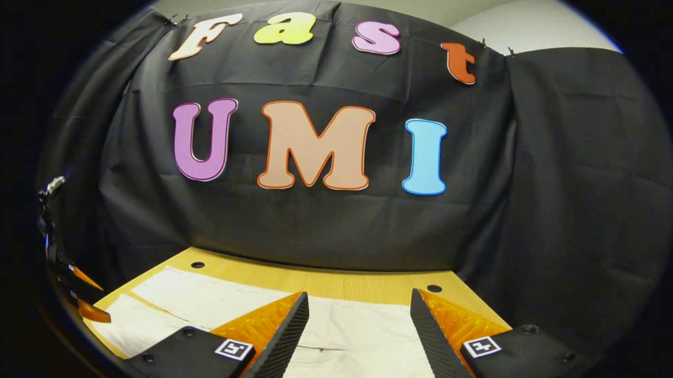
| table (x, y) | (359, 284) |
